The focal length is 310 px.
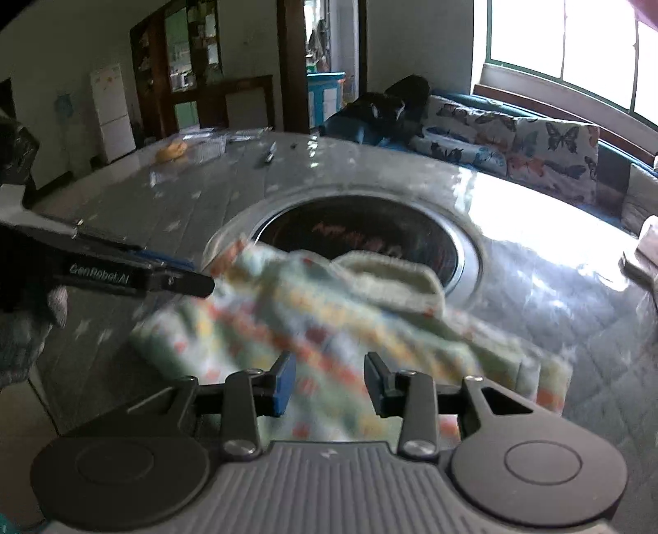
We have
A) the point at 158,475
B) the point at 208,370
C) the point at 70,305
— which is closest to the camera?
the point at 158,475

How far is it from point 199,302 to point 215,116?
333.5 cm

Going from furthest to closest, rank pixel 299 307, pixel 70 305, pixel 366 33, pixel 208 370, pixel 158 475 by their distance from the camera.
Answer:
pixel 366 33, pixel 70 305, pixel 299 307, pixel 208 370, pixel 158 475

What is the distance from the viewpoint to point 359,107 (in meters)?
1.394

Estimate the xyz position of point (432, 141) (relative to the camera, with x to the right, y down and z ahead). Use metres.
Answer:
(0.591, -0.822, 1.534)

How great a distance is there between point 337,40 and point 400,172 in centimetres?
412.6

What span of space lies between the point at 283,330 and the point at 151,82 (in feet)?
15.335

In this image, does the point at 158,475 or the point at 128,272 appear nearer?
the point at 158,475

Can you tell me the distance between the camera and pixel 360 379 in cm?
19.1

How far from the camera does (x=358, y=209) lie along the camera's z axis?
398 millimetres

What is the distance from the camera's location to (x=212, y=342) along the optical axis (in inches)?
8.16

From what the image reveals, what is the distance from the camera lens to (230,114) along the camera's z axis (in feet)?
8.884

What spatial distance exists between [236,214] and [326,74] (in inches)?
132.23

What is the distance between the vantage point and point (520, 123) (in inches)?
52.06

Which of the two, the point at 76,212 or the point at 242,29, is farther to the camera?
the point at 242,29

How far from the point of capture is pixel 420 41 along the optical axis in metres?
1.491

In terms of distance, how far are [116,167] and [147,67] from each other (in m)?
1.553

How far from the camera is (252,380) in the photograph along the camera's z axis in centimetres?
9.0

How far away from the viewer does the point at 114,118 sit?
9.382 feet

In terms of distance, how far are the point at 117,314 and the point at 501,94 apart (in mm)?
2365

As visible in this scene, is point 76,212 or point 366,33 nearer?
point 76,212

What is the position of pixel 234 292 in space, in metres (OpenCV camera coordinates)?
(-0.081, 0.007, 0.254)

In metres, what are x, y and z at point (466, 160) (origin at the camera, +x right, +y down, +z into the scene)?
(0.749, -0.676, 1.441)
